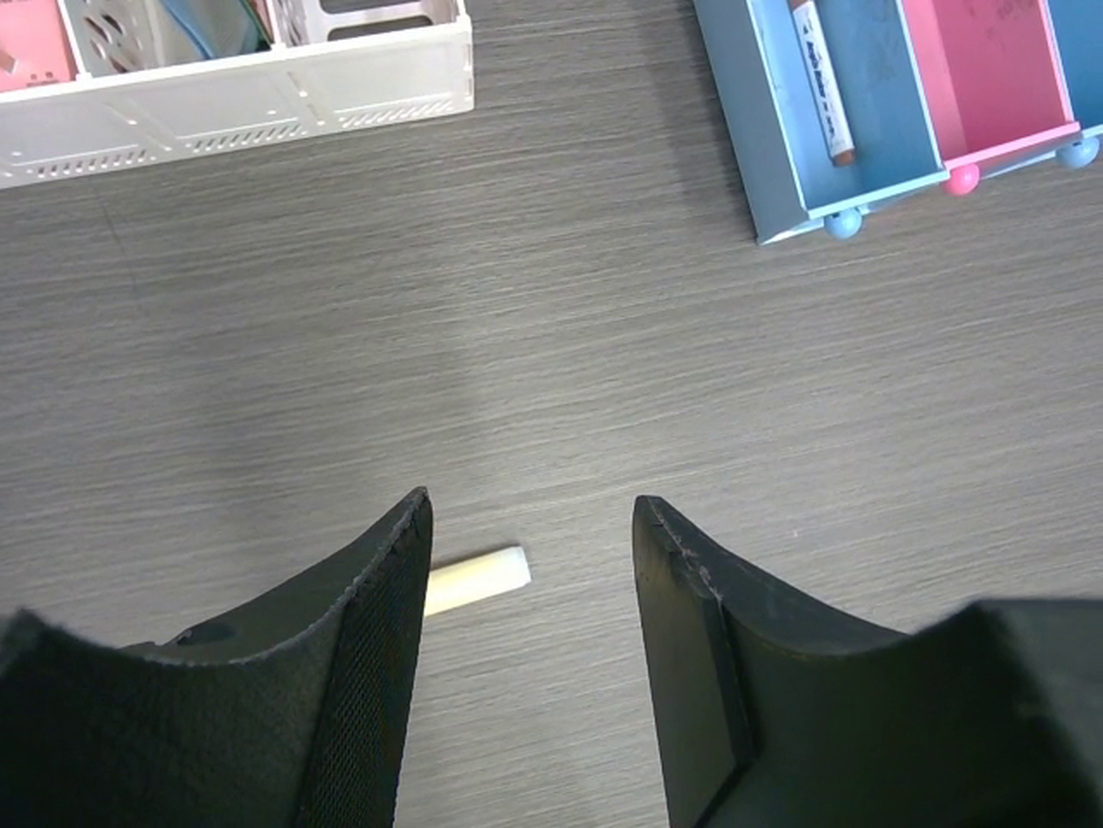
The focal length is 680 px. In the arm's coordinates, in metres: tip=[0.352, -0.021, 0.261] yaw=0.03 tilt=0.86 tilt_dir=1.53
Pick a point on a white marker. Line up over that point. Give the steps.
White marker: at (814, 43)
Where the gripper would land: (507, 439)
Gap right in the picture ≈ 0.176 m
Gap up in the picture ≈ 0.227 m
Picture right, in the arm's axes = (cos(yaw), sin(yaw)) = (cos(0.03), sin(0.03)) = (1.000, 0.030)
Picture up, in the arm's axes = (-sin(yaw), cos(yaw)) = (-0.030, 1.000)
Move = gap right × picture right + gap up × picture up = 0.176 × (1.000, 0.030) + 0.227 × (-0.030, 1.000) = (0.169, 0.232) m
New position = tip + move = (0.352, -0.021) + (0.169, 0.232) = (0.521, 0.211) m
Distance to move = √(0.169² + 0.232²) = 0.287 m
Lined up before moving (within 0.02 m)? 0.287 ≥ 0.02, so no
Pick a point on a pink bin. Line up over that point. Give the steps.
Pink bin: at (986, 52)
Where the gripper would land: (507, 439)
Gap right in the picture ≈ 0.271 m
Gap up in the picture ≈ 0.218 m
Picture right, in the arm's axes = (cos(yaw), sin(yaw)) = (cos(0.03), sin(0.03)) = (1.000, 0.030)
Picture up, in the arm's axes = (-sin(yaw), cos(yaw)) = (-0.030, 1.000)
Move = gap right × picture right + gap up × picture up = 0.271 × (1.000, 0.030) + 0.218 × (-0.030, 1.000) = (0.264, 0.226) m
New position = tip + move = (0.352, -0.021) + (0.264, 0.226) = (0.616, 0.205) m
Distance to move = √(0.264² + 0.226²) = 0.348 m
Lined up before moving (within 0.02 m)? 0.348 ≥ 0.02, so no
